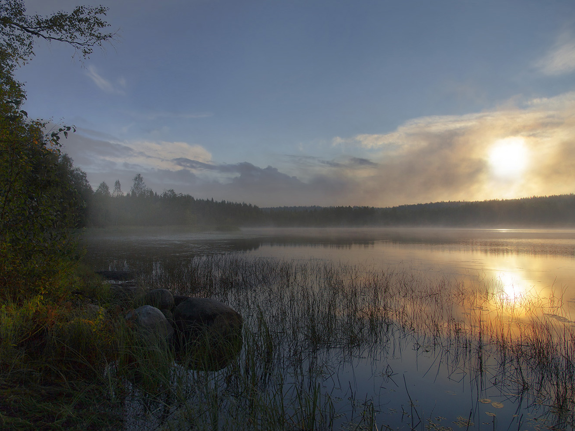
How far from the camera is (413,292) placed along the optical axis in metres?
10.9

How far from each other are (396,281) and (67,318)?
1106 cm

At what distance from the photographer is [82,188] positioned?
40.7 meters

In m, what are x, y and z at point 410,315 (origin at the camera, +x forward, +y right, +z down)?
(8.31, 3.34, 2.73)

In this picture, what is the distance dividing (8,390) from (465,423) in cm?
536

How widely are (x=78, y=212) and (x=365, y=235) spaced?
159ft

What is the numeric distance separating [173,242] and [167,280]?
2436cm

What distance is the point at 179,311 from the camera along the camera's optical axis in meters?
6.91

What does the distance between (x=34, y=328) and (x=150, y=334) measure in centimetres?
166

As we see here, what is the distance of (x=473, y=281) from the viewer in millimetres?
12664

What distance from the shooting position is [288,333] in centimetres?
687

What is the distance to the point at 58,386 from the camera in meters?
3.71

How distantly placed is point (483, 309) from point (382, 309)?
2.90 m

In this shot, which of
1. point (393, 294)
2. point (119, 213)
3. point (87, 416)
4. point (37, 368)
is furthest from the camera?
point (119, 213)

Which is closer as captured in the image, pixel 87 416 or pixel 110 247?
pixel 87 416

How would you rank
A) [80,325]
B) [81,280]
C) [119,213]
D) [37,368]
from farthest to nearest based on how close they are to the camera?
1. [119,213]
2. [81,280]
3. [80,325]
4. [37,368]

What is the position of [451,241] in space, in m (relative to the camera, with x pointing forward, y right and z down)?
(36.65, 19.54, 3.08)

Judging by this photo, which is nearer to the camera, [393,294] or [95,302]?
[95,302]

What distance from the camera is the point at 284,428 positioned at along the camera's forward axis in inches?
128

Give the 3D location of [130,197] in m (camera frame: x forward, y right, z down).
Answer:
(78.14, -40.41, -4.58)

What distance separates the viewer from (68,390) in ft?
11.7

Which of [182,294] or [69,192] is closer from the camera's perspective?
[69,192]

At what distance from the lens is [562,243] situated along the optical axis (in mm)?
30157
